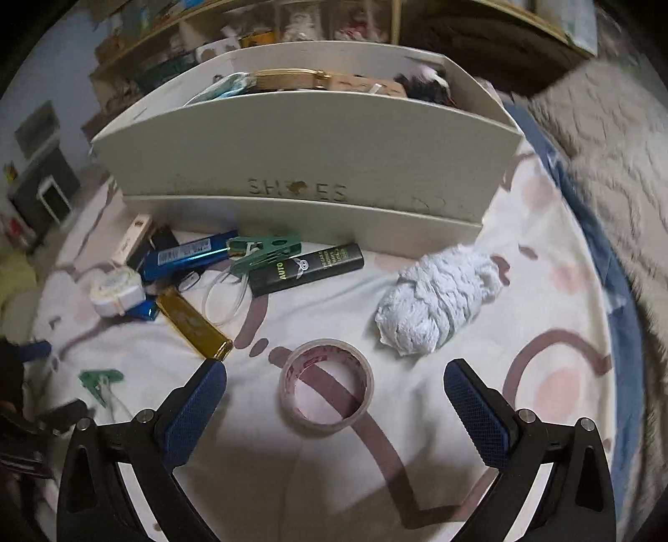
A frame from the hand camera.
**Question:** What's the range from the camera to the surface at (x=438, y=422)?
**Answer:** about 12.6 centimeters

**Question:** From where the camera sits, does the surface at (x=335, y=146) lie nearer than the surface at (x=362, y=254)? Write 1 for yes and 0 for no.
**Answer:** 1

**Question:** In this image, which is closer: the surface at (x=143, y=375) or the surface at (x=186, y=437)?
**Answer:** the surface at (x=186, y=437)

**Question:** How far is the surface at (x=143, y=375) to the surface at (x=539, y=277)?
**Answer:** about 31.4 centimeters

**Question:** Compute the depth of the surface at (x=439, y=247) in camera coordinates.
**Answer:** about 17.3 centimeters

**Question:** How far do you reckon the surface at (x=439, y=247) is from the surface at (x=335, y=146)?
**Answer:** about 10.1 centimeters

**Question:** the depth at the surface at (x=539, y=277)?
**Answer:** about 16.3 centimeters

